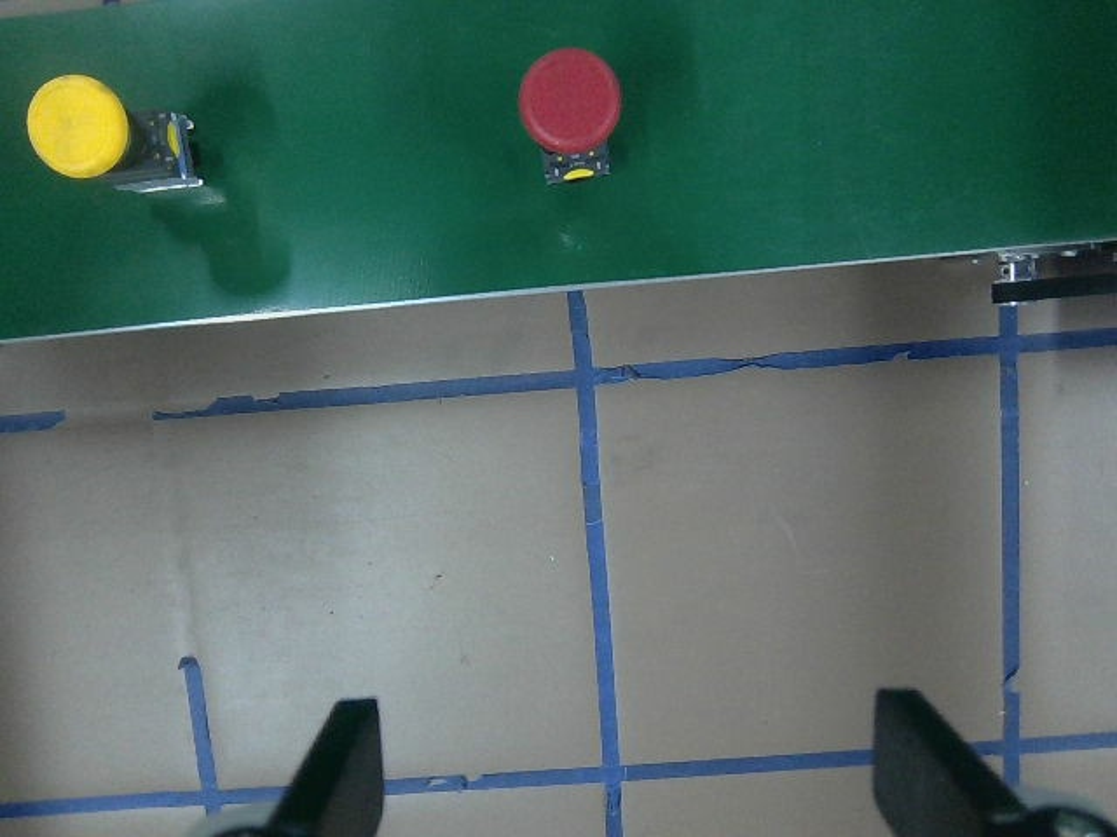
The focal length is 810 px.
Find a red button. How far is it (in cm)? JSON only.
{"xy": [568, 91], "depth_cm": 31.9}
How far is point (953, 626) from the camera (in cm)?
47.7
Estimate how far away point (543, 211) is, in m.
0.378
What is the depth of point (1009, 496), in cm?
46.7
